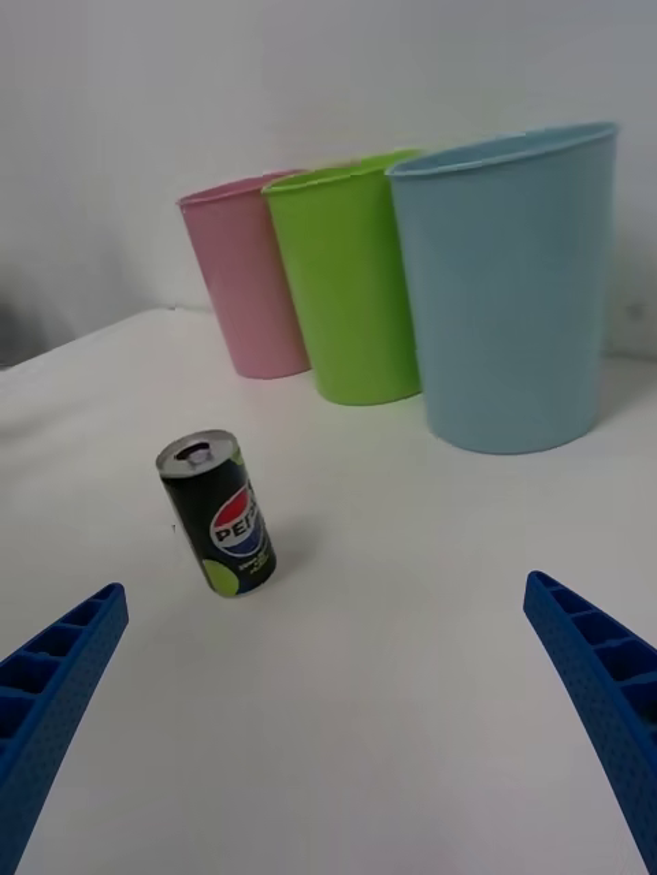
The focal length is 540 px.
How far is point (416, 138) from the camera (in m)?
0.58
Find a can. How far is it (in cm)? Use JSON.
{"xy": [211, 487], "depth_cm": 32.1}
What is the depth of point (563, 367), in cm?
39.8
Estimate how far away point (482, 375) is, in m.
0.41
